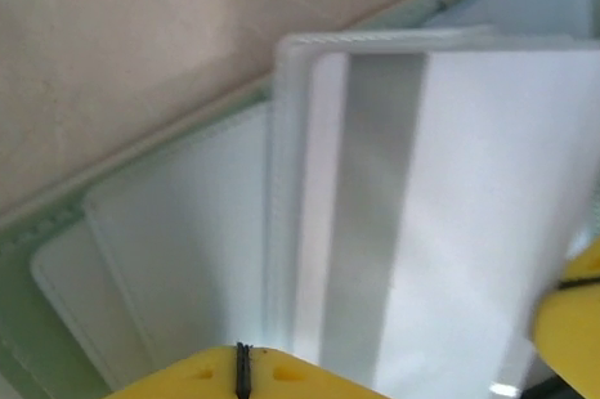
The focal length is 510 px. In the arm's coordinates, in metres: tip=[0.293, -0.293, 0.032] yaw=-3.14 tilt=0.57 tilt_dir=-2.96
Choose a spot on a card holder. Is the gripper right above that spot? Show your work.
Card holder: at (147, 249)
Where the gripper would land: (216, 345)
Error right in the image ~ -0.012 m
Error up in the image ~ 0.024 m
Image right, in the arm's axes = (cos(yaw), sin(yaw)) = (cos(-3.14), sin(-3.14)) = (-1.000, -0.002)
Image up, in the arm's axes = (-sin(yaw), cos(yaw)) = (0.002, -1.000)
Move = error right * image right + error up * image up = -0.012 * (-1.000, -0.002) + 0.024 * (0.002, -1.000) = (0.012, -0.024) m
Goal = tip + move = (0.293, -0.293) + (0.012, -0.024) = (0.305, -0.317) m
Distance to move = sqrt(0.012**2 + (-0.024)**2) = 0.027 m
Lined up (within 0.02 m)? 0.027 >= 0.02, so no
